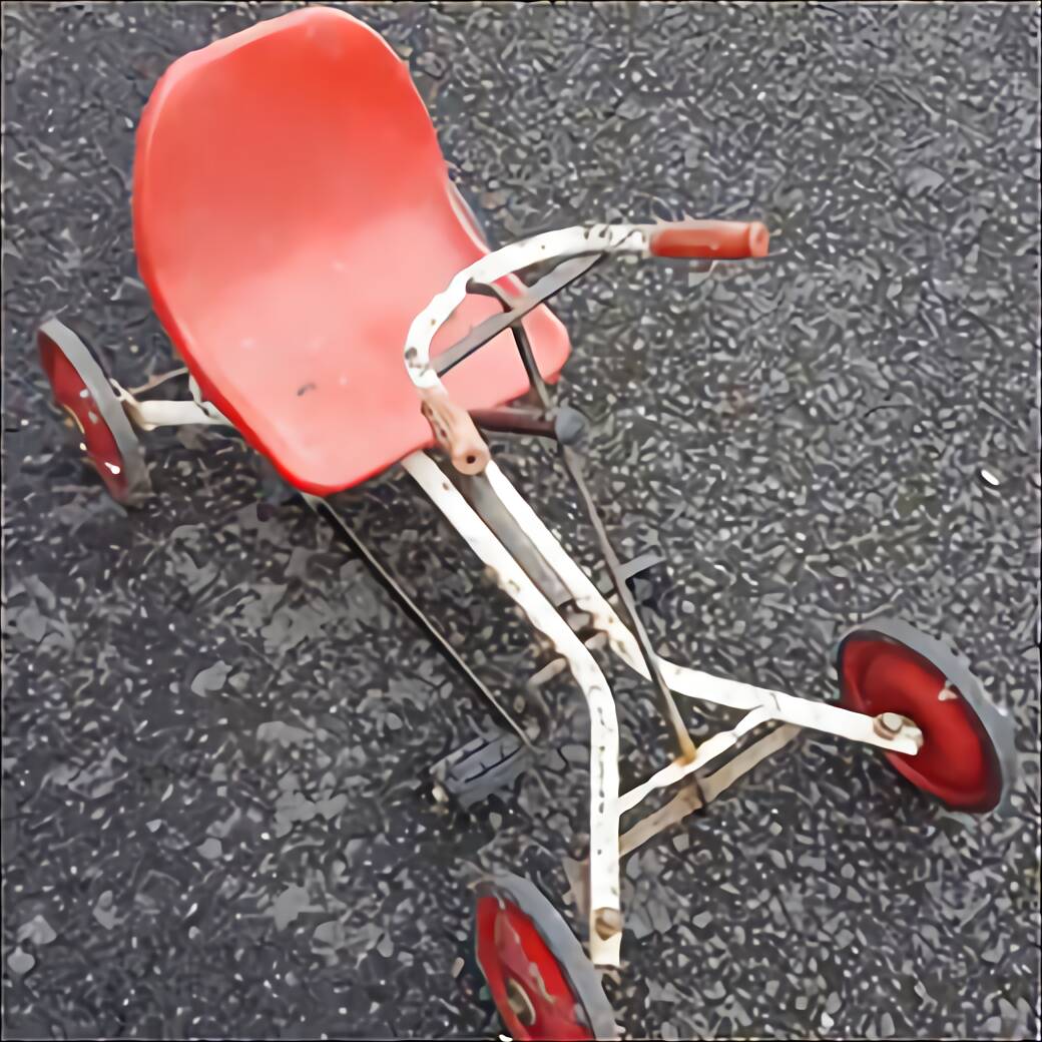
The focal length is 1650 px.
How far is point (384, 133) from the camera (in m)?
1.433
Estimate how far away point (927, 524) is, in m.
1.680
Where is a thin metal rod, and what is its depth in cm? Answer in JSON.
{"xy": [628, 607], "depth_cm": 132.5}
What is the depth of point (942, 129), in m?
1.818
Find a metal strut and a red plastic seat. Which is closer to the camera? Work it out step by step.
Metal strut: at (572, 459), depth ≈ 130.5 cm
Red plastic seat: at (309, 244), depth ≈ 145.3 cm
Depths: 130.5 < 145.3
Closer: metal strut
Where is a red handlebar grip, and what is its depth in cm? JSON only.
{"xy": [710, 239], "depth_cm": 122.9}
